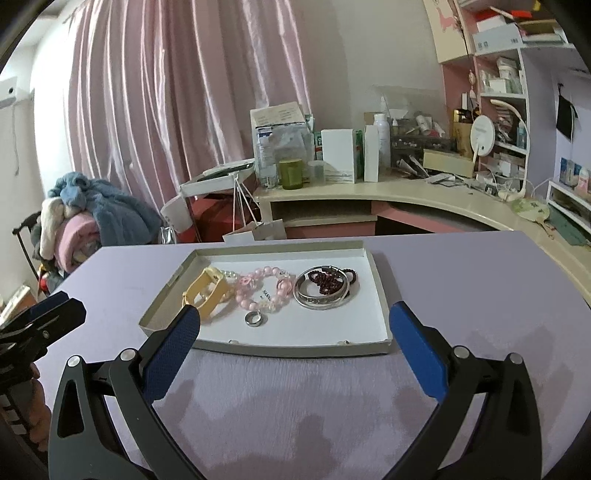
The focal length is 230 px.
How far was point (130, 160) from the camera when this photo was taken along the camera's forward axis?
1.007 m

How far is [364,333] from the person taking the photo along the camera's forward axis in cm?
22.8

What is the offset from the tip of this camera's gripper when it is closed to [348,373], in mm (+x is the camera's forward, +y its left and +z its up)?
(59, -51, -92)

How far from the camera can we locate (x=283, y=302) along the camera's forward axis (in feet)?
0.943

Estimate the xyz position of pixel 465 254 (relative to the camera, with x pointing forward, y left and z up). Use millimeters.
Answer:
(313, -295, -26)

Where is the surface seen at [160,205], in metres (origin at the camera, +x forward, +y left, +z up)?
(1.110, 0.753, 0.195)

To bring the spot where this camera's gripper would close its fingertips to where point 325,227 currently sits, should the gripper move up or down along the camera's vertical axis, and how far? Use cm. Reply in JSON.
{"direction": "up", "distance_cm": 7.9}

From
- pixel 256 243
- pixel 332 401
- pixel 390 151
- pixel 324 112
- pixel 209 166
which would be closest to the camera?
pixel 332 401

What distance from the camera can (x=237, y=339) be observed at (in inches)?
9.47

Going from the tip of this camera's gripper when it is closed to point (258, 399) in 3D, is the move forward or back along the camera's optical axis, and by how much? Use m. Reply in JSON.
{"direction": "forward", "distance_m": 0.044}

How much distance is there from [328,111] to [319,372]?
103.5cm

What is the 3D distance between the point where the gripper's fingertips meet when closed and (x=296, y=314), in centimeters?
14.8

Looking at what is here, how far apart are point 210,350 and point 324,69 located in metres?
1.104

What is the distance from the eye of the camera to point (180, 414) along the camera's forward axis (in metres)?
0.153

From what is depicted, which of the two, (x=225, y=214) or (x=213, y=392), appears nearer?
(x=213, y=392)

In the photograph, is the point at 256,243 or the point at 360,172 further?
the point at 360,172

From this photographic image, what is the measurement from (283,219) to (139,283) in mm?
506

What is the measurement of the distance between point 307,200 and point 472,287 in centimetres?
65.3

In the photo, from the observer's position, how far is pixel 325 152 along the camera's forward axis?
2.399 feet

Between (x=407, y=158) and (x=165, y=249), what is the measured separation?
916 mm

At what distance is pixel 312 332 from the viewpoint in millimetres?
240

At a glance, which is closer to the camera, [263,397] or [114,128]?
[263,397]

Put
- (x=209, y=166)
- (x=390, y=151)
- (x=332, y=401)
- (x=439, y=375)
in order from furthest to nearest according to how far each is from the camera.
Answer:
(x=209, y=166), (x=390, y=151), (x=332, y=401), (x=439, y=375)

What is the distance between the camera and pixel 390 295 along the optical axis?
0.272 metres

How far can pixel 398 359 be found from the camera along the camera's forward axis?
7.47 inches

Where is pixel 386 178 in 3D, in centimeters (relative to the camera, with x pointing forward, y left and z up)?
(77.8, -34.2, 22.7)

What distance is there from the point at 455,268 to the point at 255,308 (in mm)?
303
